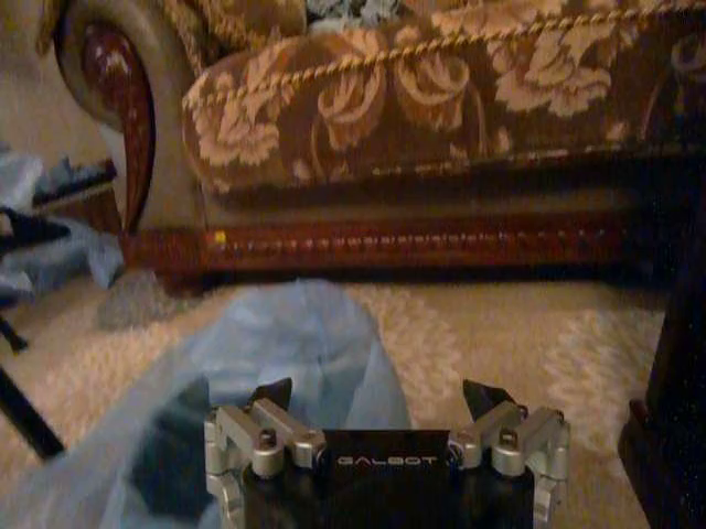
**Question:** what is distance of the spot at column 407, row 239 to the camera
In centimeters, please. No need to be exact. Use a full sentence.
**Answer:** Seen from the camera, the spot at column 407, row 239 lies at a depth of 84 centimeters.

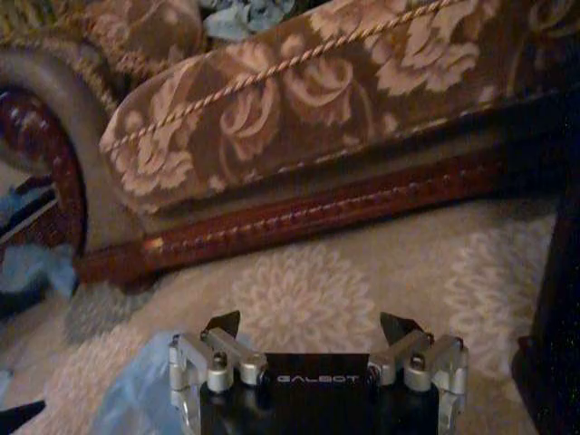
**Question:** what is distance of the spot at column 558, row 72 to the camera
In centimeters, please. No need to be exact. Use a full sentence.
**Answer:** Seen from the camera, the spot at column 558, row 72 lies at a depth of 55 centimeters.

